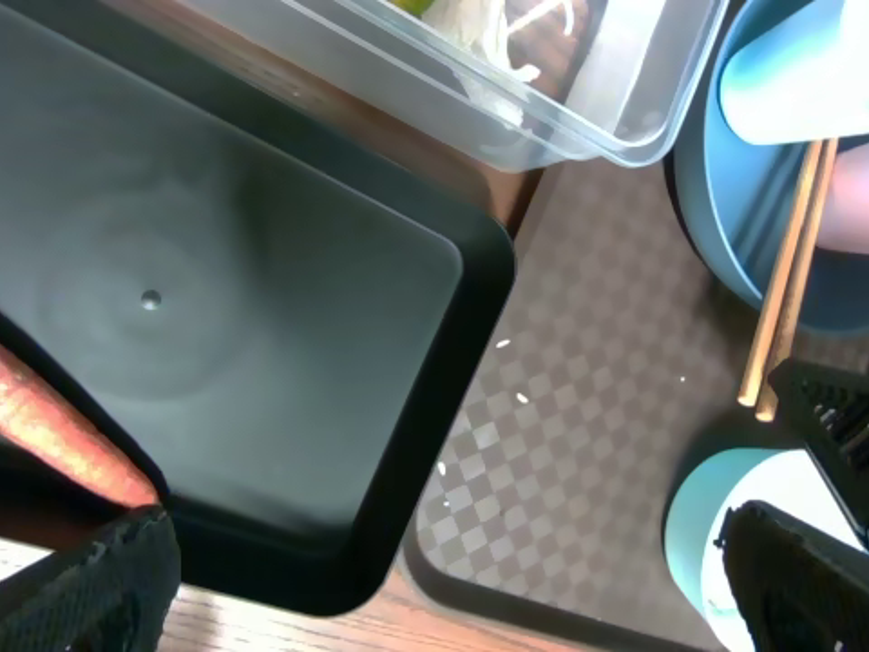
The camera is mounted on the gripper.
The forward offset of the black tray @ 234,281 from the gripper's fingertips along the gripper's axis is 17.1 cm.
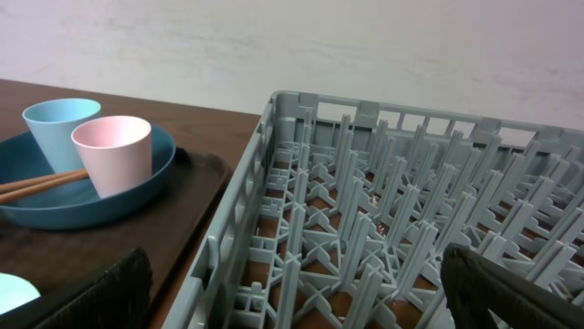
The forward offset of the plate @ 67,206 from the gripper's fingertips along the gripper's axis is 15.3 cm.
